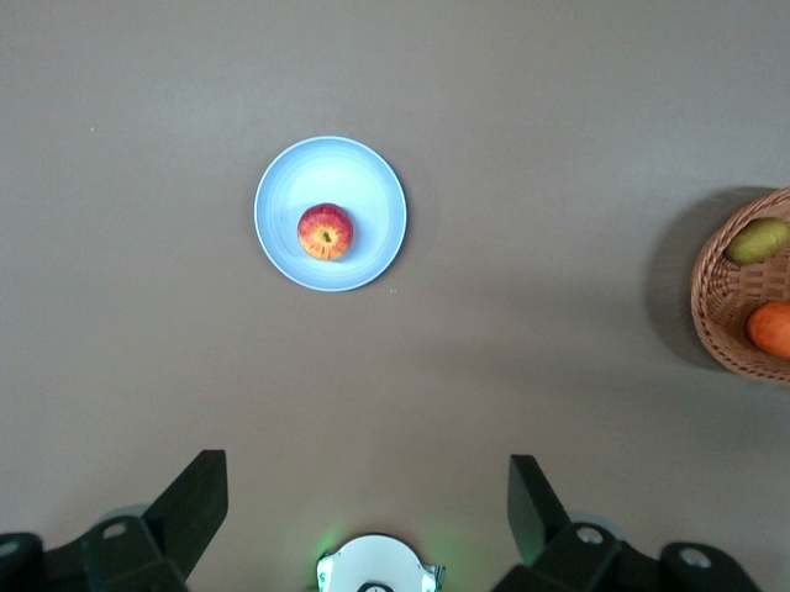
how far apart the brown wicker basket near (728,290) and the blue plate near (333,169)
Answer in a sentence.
The actual distance between the brown wicker basket near (728,290) and the blue plate near (333,169) is close to 54.1 cm.
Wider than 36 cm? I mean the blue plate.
No
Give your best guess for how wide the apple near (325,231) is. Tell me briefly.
The breadth of the apple near (325,231) is about 6.8 cm.
